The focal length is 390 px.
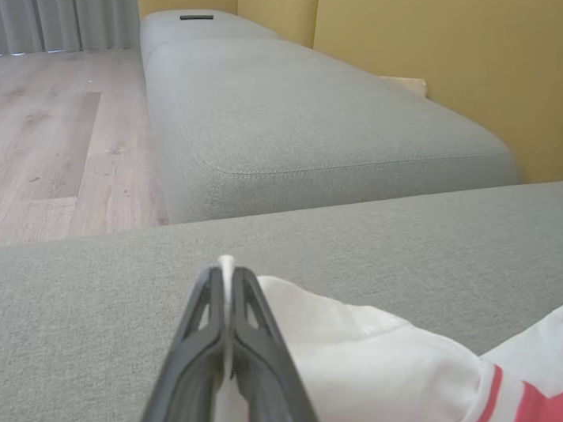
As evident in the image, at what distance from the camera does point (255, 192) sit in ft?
1.752

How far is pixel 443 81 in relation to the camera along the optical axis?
913 mm

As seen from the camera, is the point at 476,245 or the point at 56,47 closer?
the point at 476,245

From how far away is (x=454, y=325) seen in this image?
0.243 metres

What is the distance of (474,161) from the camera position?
0.655 meters

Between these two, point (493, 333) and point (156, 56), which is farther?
point (156, 56)

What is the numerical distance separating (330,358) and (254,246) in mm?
183

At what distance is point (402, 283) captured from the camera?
276 mm

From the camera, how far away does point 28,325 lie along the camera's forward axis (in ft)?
0.702

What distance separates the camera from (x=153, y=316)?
0.229 meters

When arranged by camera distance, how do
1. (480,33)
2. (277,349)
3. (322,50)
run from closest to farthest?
(277,349) < (480,33) < (322,50)

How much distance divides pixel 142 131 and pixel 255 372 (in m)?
1.652

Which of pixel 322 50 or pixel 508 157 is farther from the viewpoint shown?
pixel 322 50

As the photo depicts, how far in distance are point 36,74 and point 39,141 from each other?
51.09 inches

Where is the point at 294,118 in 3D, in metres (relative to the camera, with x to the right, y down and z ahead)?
(0.019, -0.149, 0.649)

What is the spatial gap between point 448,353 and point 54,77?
2.771 meters

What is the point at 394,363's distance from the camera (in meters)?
0.141

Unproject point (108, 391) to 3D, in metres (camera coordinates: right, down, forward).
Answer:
(-0.088, 0.093, 0.180)

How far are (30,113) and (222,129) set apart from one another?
5.149 ft

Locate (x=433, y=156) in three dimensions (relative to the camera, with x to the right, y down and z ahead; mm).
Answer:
(227, -80, 628)

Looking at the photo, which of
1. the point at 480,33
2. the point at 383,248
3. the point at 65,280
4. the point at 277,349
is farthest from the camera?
the point at 480,33

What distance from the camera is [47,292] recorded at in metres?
0.242

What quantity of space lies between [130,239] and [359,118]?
1.541 feet
